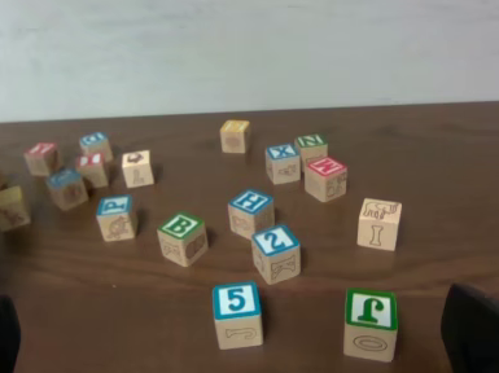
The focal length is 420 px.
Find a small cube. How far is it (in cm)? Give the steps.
Location: (379, 216)
Edge pixels: (375, 248), (382, 201)
Apparent size = √((382 − 375)² + (248 − 201)²) = 48 px
Physical size ≈ 3.9 cm
Depth = focal length × physical size ÷ apparent size = 420 × 3.9 ÷ 48 = 34.1 cm
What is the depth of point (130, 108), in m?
0.648
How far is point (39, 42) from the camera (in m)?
0.611
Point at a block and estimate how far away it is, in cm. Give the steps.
Location: (371, 314)
Edge pixels: (367, 357), (374, 290)
Apparent size = √((374 − 367)² + (357 − 290)²) = 67 px
Physical size ≈ 4.1 cm
Depth = focal length × physical size ÷ apparent size = 420 × 4.1 ÷ 67 = 25.7 cm
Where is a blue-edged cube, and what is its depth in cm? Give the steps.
Location: (253, 205)
Edge pixels: (230, 215), (272, 211)
Apparent size = √((272 − 230)² + (215 − 211)²) = 42 px
Physical size ≈ 3.7 cm
Depth = focal length × physical size ÷ apparent size = 420 × 3.7 ÷ 42 = 37.0 cm
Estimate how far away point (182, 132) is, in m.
0.581
